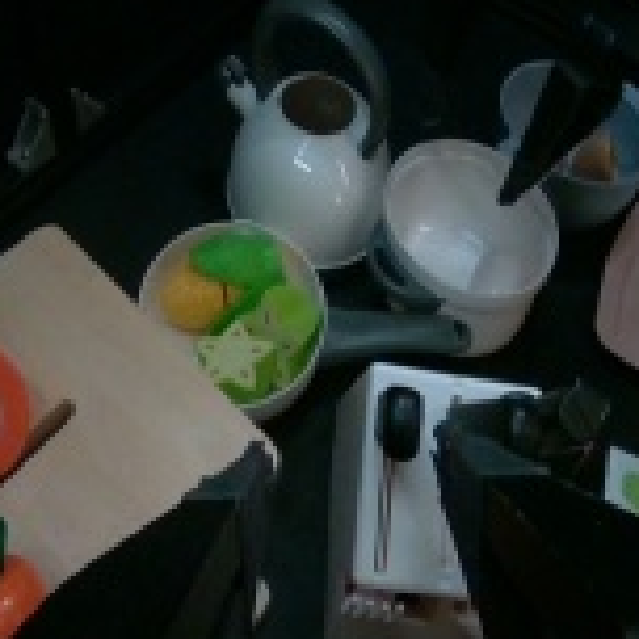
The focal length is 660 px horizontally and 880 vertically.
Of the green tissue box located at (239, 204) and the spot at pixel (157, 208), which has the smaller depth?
not in view

Locate a white box and estimate the distance from the camera (centimeters).
(409, 527), 25.4 cm

